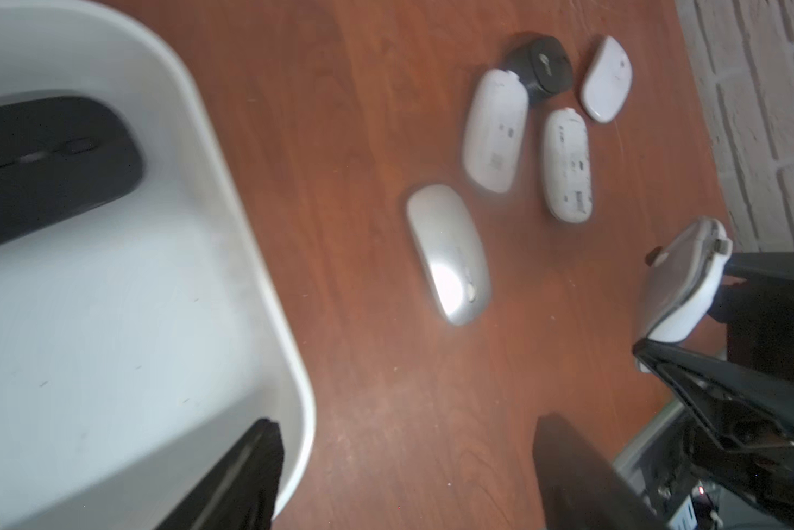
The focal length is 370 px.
Operator: Using a heat-style depth colormap where near is light and far is dark, would the silver mouse at (446, 239) or the white mouse at (610, 78) be the lighter patch? Answer the white mouse at (610, 78) or the silver mouse at (446, 239).
Robot: the silver mouse
Operator: Moving straight from the camera at a steady speed, which of the white mouse at (610, 78) or the silver mouse at (446, 239) would be reached later?
Robot: the white mouse
Operator: If a pointer landed on the black mouse at (8, 168) when it was meant for the silver mouse at (446, 239), which direction would correct it, left or right?
Robot: right
